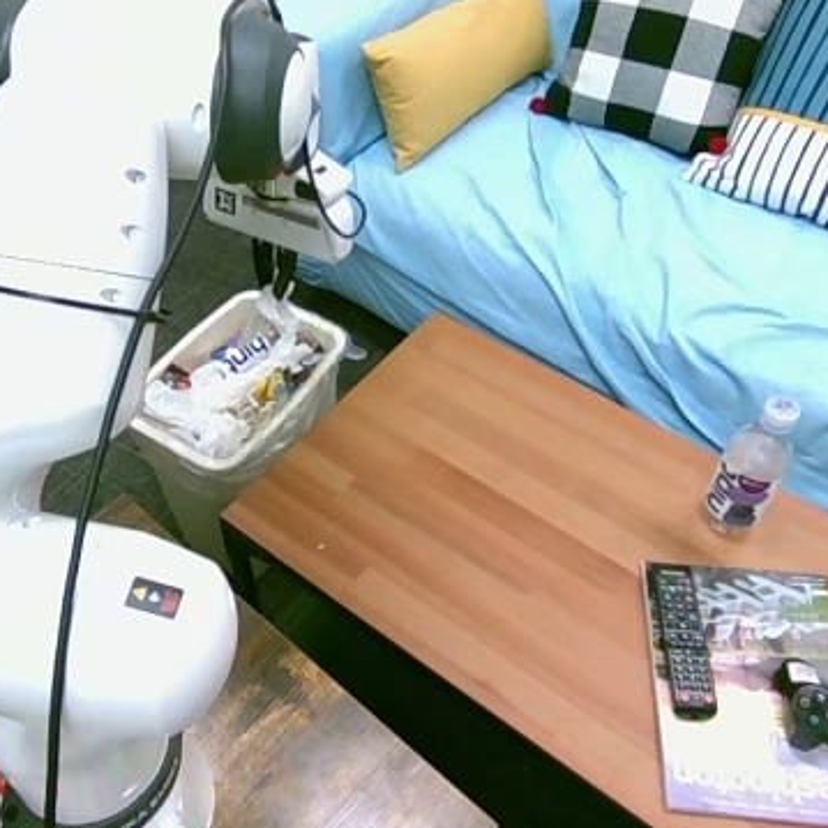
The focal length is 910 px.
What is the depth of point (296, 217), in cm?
110.2
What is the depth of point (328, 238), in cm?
108.7
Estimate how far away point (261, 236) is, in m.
1.142
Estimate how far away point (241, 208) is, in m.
1.135
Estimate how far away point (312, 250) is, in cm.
111.1
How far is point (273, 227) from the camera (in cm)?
112.4
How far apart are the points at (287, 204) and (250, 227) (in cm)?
7.3
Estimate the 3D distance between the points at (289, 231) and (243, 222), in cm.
6.9
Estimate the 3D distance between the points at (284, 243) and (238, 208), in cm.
7.4
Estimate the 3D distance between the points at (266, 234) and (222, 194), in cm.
7.5
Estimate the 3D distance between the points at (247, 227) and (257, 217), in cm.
2.2
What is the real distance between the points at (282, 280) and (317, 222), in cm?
11.2
